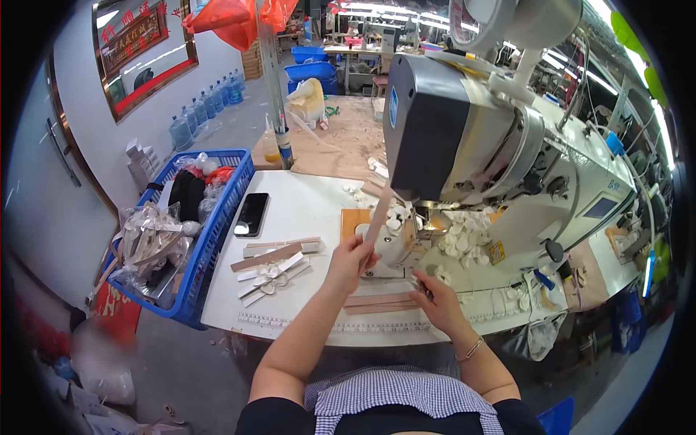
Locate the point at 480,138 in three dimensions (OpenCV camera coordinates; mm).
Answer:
(117, -71, 160)

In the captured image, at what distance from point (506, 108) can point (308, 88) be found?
87.2cm

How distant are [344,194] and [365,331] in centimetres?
38.2

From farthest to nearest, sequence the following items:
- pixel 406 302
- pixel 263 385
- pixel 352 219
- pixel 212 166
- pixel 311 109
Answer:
1. pixel 311 109
2. pixel 212 166
3. pixel 352 219
4. pixel 406 302
5. pixel 263 385

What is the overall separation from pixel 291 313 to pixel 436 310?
0.954 feet

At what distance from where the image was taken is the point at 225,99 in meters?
2.791

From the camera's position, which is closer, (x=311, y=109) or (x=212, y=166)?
(x=212, y=166)

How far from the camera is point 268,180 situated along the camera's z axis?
68.8cm

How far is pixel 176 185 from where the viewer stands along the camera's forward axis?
54.7 cm

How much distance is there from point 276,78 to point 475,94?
573 mm

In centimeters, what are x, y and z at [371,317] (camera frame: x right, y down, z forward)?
(5.1, 20.1, 42.8)

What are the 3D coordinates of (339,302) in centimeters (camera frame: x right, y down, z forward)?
(-1.1, 13.8, 35.4)

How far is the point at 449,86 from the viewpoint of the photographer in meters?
0.139

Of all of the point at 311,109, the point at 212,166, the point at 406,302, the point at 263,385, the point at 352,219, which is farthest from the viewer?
the point at 311,109

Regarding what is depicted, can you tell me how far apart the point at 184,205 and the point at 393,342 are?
668 millimetres

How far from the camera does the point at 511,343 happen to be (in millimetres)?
445

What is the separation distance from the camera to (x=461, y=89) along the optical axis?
0.458 feet

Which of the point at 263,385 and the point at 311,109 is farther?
the point at 311,109

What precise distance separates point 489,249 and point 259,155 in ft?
2.779

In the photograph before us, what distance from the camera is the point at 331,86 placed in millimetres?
2404

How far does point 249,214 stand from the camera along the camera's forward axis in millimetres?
589

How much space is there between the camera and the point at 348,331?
0.410 metres

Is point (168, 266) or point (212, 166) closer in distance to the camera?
point (168, 266)
